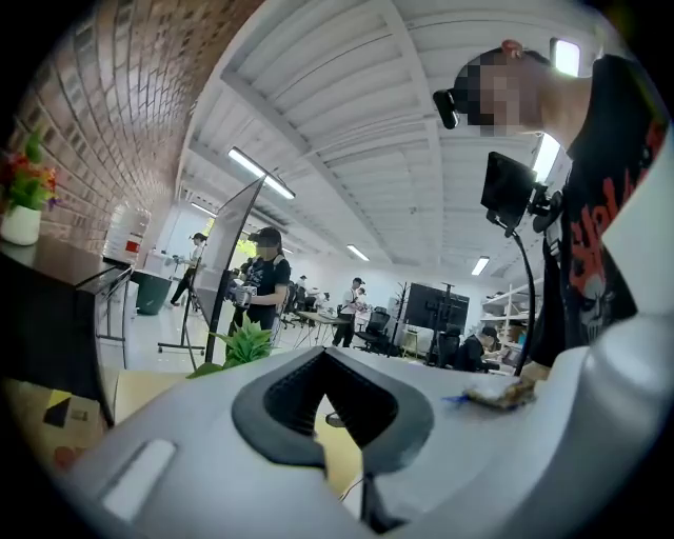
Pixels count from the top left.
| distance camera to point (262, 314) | 4.0 feet |
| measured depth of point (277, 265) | 4.1 feet |
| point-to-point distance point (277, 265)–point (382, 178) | 6.5 feet |
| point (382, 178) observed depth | 7.0 feet |
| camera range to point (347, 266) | 16.5 feet |
